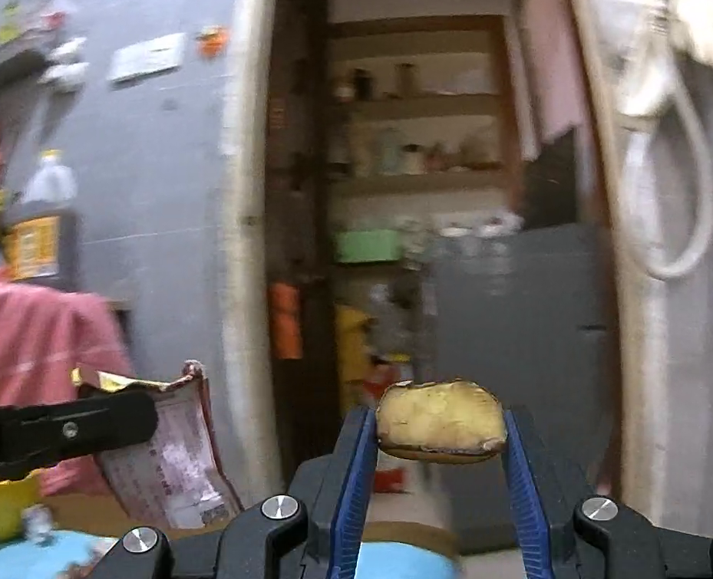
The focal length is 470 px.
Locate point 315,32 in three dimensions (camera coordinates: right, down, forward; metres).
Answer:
(-0.201, -1.035, 1.709)

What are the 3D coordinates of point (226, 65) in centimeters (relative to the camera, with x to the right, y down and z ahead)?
(-26.4, -42.9, 81.9)

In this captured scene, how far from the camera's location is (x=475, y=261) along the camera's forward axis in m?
1.103

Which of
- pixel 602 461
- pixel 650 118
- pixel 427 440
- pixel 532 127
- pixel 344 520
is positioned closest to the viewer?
pixel 344 520

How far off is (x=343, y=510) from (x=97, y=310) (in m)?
0.736

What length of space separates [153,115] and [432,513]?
53.73 inches

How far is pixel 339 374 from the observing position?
1.634 meters

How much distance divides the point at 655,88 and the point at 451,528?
44.30 inches

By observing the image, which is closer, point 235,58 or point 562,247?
point 235,58

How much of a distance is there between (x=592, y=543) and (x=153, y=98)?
991 mm

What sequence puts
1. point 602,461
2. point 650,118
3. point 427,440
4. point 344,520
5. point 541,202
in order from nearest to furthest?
1. point 344,520
2. point 427,440
3. point 650,118
4. point 602,461
5. point 541,202

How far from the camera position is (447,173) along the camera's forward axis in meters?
2.045

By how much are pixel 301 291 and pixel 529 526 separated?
1.567m

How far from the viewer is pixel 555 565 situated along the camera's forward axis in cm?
6.0

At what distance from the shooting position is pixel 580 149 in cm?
110.4

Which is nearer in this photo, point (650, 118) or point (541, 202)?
point (650, 118)

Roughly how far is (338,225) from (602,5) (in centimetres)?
154.4

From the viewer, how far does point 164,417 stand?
0.150m

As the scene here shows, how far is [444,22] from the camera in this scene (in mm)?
2015

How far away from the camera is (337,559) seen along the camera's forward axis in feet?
0.229

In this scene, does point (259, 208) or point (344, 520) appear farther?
point (259, 208)

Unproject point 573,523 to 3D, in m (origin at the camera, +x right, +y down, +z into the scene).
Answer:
(0.036, 0.041, 0.067)

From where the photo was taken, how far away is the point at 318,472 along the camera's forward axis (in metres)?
0.091
